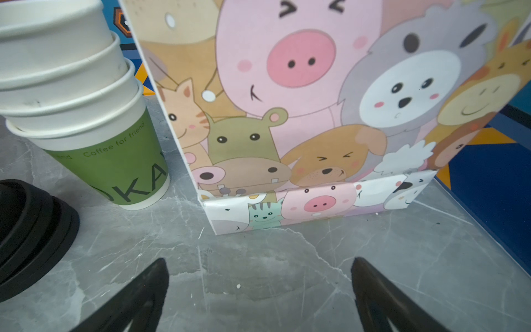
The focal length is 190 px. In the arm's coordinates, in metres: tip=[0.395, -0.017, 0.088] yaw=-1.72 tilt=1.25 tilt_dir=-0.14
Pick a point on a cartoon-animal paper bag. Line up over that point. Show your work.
Cartoon-animal paper bag: pixel (316, 115)
Spot straight below the gripper: (258, 301)
Error right in the picture ≈ 0.032 m
Error up in the picture ≈ 0.052 m
Picture right, in the arm's axes = (cos(yaw), sin(yaw)) = (cos(-1.72), sin(-1.72)) = (-0.149, -0.989)
Picture up, in the arm's axes = (-sin(yaw), cos(yaw)) = (0.989, -0.149)
Move = error right × picture right + error up × picture up = 0.032 × (-0.149, -0.989) + 0.052 × (0.989, -0.149) = (0.047, -0.039) m
New position = tip + move = (0.395, -0.017) + (0.047, -0.039) = (0.442, -0.056) m
Length of the move = √(0.047² + (-0.039)²) = 0.061 m
Lined up already (within 0.02 m)? 0.061 ≥ 0.02, so no
